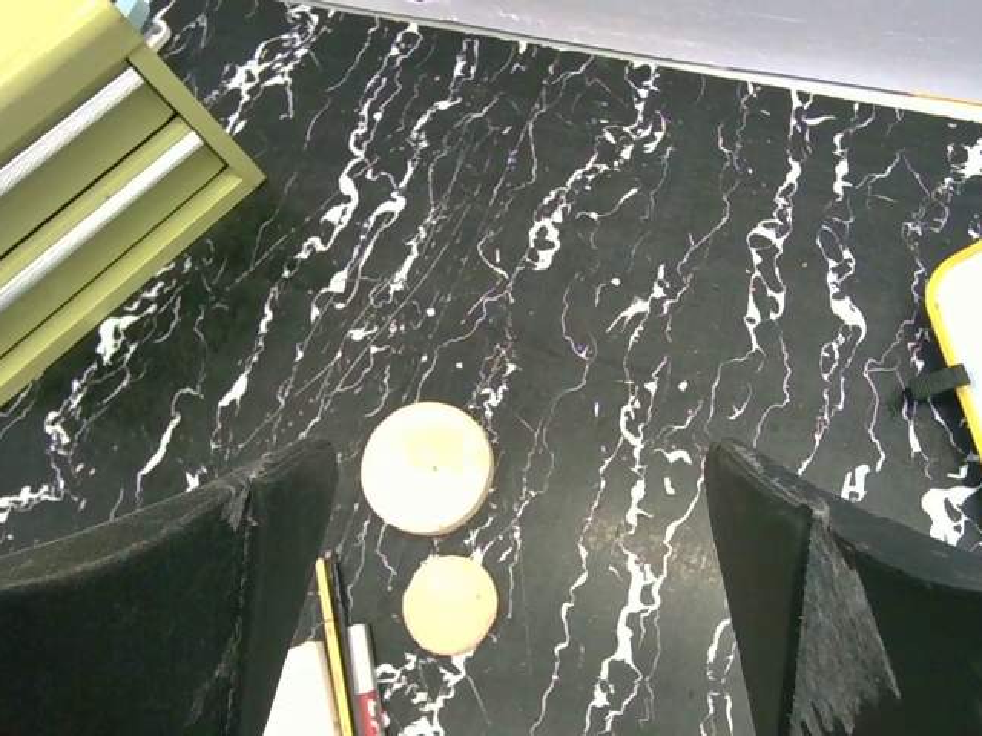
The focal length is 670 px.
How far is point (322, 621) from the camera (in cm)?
42.4
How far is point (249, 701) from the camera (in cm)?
10.7
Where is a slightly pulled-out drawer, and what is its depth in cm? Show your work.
Position in the image: (59, 259)
Endpoints: (39, 227), (85, 284)
Span in pixels = √((85 - 39)² + (284 - 227)²) = 73 px
Actual span ≈ 5.5 cm
Depth = focal length × actual span / span in pixels = 670 × 5.5 / 73 = 50.5 cm
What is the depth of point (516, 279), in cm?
48.8
